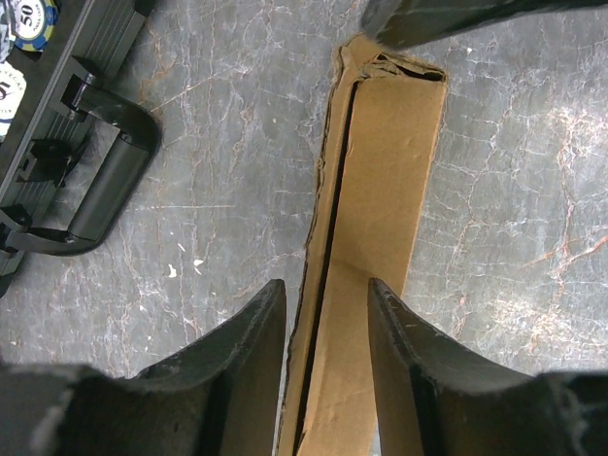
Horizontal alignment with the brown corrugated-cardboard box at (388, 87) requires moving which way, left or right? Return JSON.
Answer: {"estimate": "right"}
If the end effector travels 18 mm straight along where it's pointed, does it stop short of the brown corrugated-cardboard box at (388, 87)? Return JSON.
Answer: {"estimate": true}
